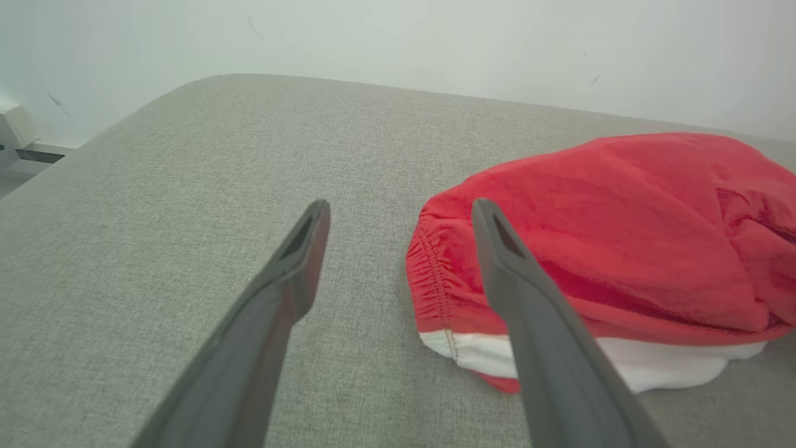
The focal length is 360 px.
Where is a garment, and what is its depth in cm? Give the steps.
Pixel: (631, 229)
Opposite edges: (623, 136), (646, 390)
Apparent span = √((646 − 623)² + (390 − 136)²) = 255 px
True span ≈ 12.9 cm
Distance from the camera = focal length × true span ÷ apparent span = 360 × 12.9 ÷ 255 = 18.2 cm
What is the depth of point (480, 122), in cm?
36.6
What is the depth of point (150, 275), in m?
0.20
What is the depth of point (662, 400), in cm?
16.6
